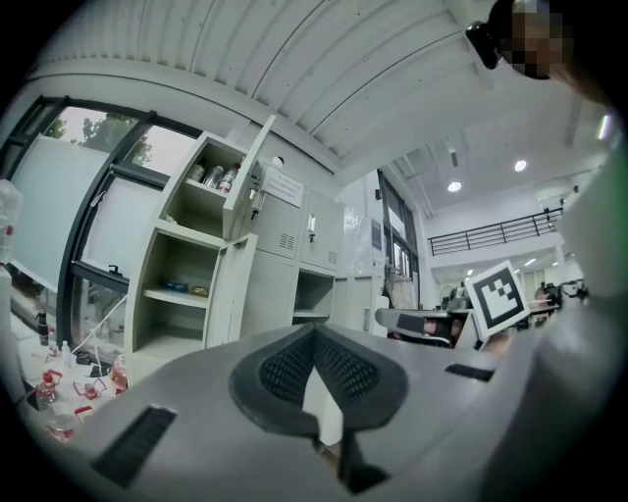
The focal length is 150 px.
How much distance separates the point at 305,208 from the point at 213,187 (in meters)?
0.47

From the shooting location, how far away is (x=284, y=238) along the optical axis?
0.66 metres

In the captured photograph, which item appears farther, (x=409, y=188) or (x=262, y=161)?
(x=409, y=188)

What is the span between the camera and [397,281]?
2.34 meters

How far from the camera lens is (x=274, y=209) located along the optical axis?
0.65 m

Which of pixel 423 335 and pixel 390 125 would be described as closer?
pixel 423 335

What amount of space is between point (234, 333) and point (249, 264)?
0.15 meters

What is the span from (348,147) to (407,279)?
239.4 cm

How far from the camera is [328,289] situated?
901mm

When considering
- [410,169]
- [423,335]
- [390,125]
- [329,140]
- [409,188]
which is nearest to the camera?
[423,335]

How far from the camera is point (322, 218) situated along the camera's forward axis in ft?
2.75

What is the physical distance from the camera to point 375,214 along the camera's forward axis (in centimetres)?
231.3

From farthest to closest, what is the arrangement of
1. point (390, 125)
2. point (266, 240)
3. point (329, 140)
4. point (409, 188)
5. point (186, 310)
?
point (409, 188) > point (329, 140) > point (390, 125) > point (186, 310) > point (266, 240)

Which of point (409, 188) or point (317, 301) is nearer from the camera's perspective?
point (317, 301)

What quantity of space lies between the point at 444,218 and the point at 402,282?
16.121 feet

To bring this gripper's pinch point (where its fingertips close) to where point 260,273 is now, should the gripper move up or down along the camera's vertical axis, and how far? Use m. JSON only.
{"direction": "down", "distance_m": 0.035}

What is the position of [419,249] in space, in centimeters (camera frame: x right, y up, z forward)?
(396.0, 4.2, 484.9)

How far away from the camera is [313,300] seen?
0.99 metres

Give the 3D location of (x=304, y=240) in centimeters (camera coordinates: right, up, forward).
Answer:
(-4.1, 4.9, 73.0)

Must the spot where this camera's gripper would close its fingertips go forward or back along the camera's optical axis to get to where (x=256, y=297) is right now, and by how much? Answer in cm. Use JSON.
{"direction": "forward", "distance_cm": 42.7}

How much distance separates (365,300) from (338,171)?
5.321ft

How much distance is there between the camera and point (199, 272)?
2.383ft

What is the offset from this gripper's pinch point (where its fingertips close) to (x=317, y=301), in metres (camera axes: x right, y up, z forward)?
(0.022, -0.283, 0.841)

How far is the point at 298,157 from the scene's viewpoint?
1462mm

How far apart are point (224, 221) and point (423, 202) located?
6.67 meters

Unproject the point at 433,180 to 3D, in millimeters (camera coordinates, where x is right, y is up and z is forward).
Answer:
(4220, 2457, 4100)

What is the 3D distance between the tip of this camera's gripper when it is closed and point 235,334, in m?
0.26
